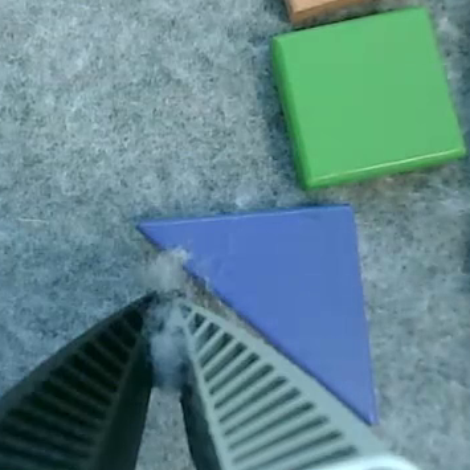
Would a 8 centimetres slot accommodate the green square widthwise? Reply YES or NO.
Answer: YES.
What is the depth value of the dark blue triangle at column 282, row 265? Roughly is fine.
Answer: Close to 13 centimetres.
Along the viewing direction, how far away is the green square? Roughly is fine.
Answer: Depth: 13 centimetres.
